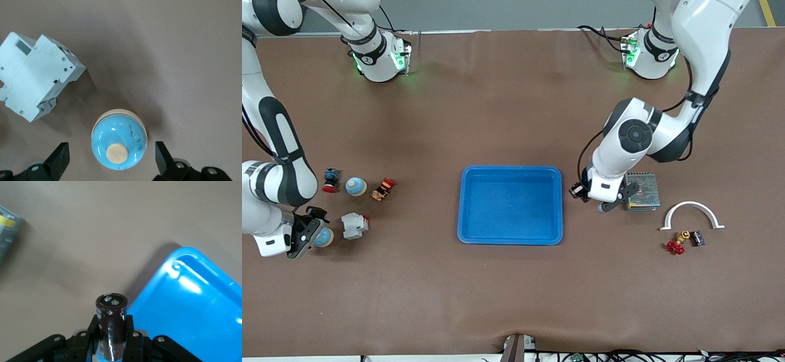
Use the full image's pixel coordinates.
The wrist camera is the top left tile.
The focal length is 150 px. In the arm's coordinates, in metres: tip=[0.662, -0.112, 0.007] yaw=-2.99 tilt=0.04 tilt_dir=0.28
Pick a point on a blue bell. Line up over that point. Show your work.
Blue bell: at (119, 144)
Going straight down, the gripper lands at: (112, 144)
Error right in the image ≈ 0.010 m
Error up in the image ≈ 0.015 m
Image right, in the arm's axes = (cos(yaw), sin(yaw)) = (cos(-2.99), sin(-2.99)) = (-0.989, -0.151)
Image up, in the arm's axes = (-sin(yaw), cos(yaw)) = (0.151, -0.989)
Move = error right × image right + error up × image up = 0.010 × (-0.989, -0.151) + 0.015 × (0.151, -0.989) = (-0.008, -0.016) m
New position = tip + move = (0.662, -0.112) + (-0.008, -0.016) = (0.654, -0.128) m
Distance to move = √((-0.008)² + (-0.016)²) = 0.018 m
Already lined up (within 0.02 m)? 0.018 < 0.02, so yes
